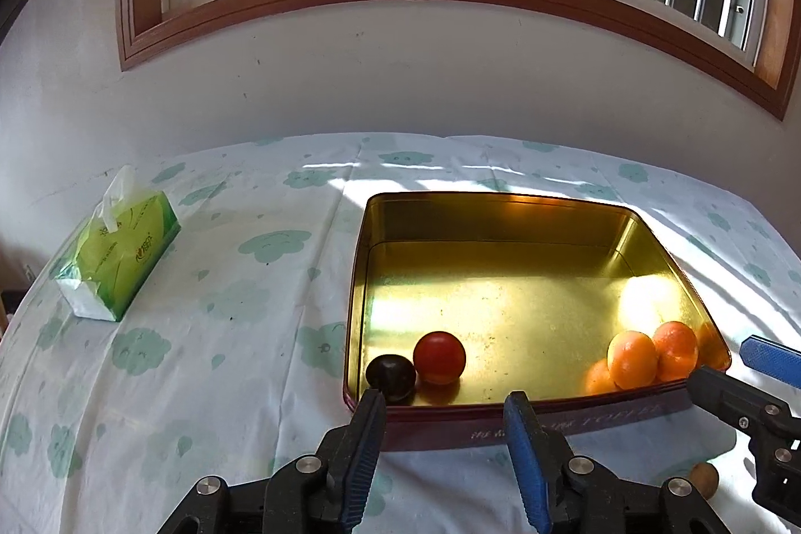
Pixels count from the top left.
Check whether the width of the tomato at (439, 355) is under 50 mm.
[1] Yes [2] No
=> 1
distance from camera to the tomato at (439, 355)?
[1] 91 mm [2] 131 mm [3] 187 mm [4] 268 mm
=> 3
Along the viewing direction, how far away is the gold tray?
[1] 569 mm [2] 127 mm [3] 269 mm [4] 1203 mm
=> 3
